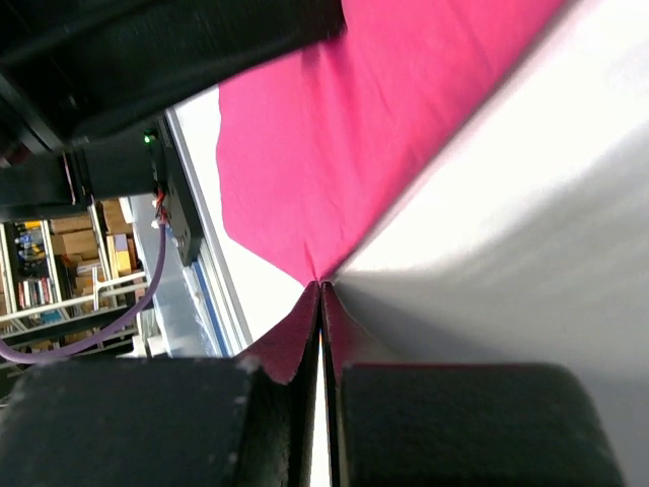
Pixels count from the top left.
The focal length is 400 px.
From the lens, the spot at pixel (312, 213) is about 0.15 meters away.
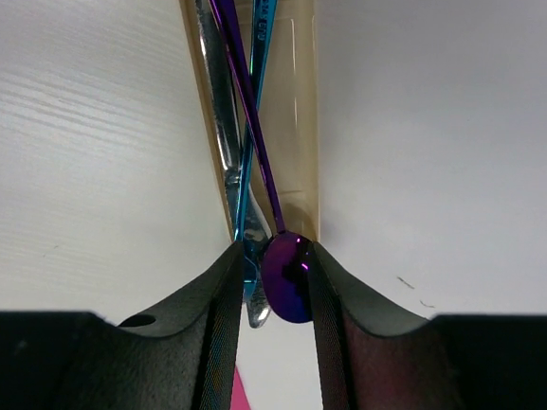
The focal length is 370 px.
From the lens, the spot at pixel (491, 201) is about 0.24 meters away.
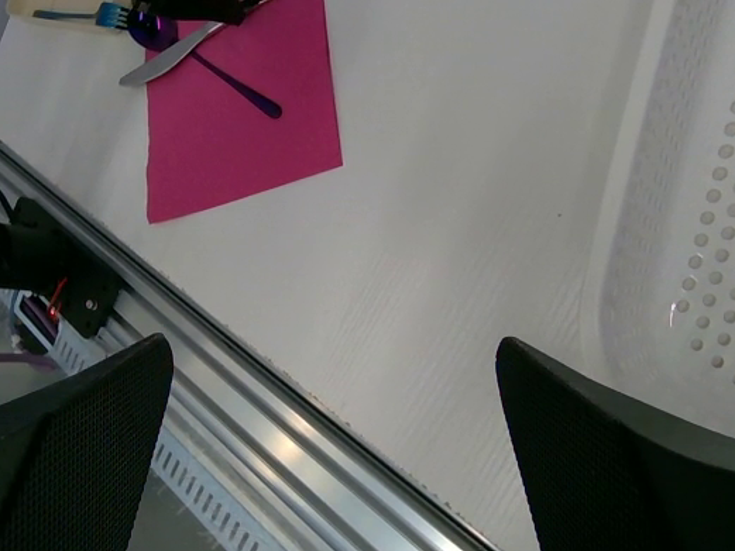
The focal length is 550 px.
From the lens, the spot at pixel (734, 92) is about 0.30 meters away.
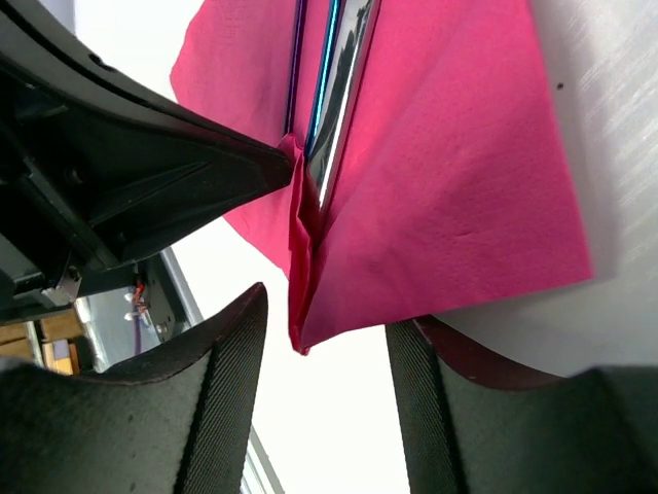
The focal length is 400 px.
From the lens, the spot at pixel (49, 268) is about 0.14 meters away.
